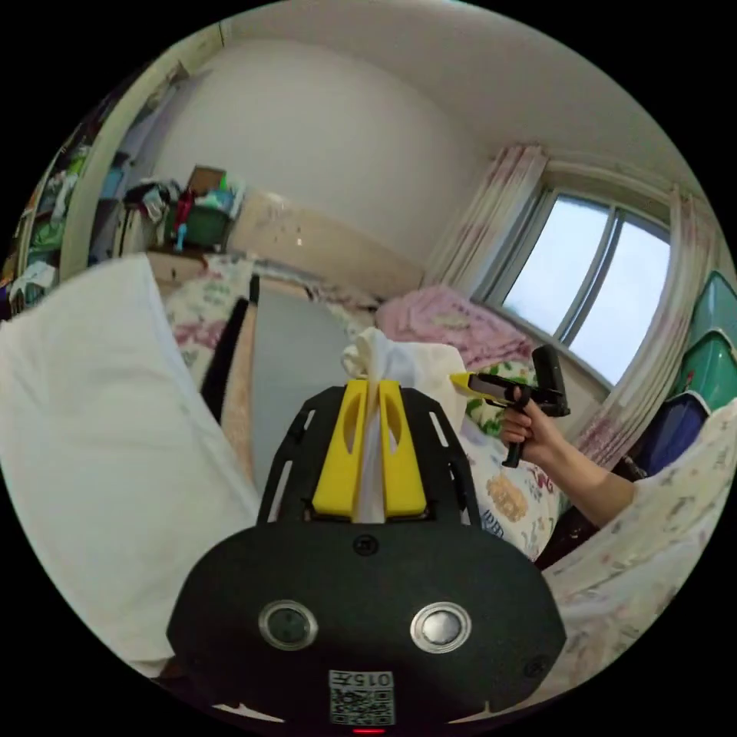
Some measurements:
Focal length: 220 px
What distance separates the spot at x=491, y=275 from the camera (m)?

2.24

Estimate the camera's range to the spot at x=474, y=537. (Unit: m)

0.05

What's the depth of the spot at x=394, y=273 in this frame (m)?

2.56

please estimate depth for the spot at x=508, y=341
(Unit: m)

1.40

depth of the spot at x=353, y=274
(Unit: m)

2.41

